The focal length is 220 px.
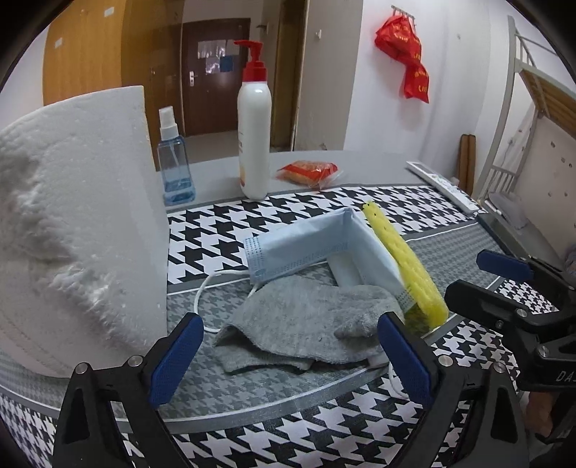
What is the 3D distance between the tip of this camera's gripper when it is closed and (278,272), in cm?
4.6

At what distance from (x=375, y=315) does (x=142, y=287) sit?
142 millimetres

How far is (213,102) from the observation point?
278.3 cm

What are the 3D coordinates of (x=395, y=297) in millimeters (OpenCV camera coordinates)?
(72, 33, 138)

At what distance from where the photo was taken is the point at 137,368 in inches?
2.33

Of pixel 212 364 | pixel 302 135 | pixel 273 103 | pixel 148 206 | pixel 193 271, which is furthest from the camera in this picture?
pixel 273 103

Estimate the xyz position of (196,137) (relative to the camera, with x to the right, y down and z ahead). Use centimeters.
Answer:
(-147.1, -177.8, 295.7)

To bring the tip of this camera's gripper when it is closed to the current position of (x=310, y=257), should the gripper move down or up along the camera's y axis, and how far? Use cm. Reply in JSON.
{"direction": "up", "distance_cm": 2.9}

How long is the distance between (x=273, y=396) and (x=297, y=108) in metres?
2.123

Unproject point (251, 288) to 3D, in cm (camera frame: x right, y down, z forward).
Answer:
(-3.1, 3.2, 17.9)

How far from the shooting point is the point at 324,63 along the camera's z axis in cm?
113.3

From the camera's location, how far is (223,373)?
0.416 feet

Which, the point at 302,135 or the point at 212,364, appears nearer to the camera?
the point at 212,364

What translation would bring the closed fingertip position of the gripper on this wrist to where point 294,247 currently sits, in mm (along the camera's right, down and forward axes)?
(4, -37, 33)

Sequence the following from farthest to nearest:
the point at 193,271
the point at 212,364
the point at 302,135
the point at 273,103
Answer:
1. the point at 273,103
2. the point at 302,135
3. the point at 193,271
4. the point at 212,364

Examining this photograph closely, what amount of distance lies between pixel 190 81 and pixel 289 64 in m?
1.668

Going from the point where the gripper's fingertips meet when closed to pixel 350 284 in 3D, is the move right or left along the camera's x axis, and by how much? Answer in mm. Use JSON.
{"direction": "right", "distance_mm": 51}

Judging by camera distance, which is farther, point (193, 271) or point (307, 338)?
point (193, 271)

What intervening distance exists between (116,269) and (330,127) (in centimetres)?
153.9

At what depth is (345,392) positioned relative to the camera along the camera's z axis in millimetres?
121

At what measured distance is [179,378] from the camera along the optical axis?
7.5 centimetres

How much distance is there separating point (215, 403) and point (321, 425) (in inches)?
2.68

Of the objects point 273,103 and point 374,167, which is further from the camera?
point 273,103

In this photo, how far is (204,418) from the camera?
0.101 metres

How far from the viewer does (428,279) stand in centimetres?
13.3

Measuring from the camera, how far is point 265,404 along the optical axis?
114mm

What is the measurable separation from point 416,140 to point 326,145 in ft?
2.370
